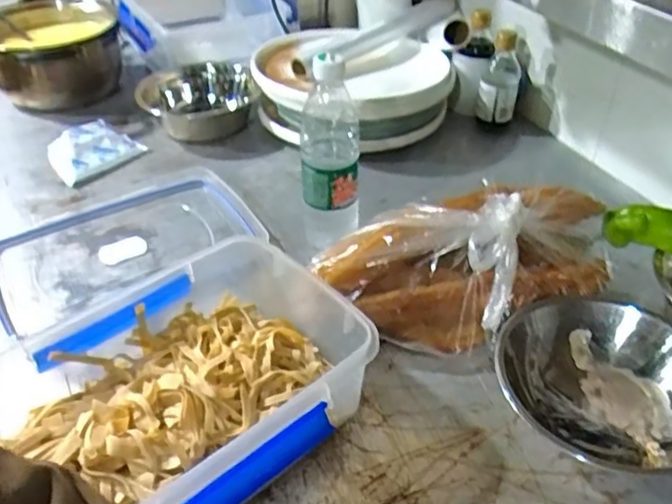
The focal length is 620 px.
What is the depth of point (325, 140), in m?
0.660
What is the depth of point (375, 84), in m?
0.897
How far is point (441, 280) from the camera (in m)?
0.565
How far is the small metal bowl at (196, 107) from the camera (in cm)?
95.9
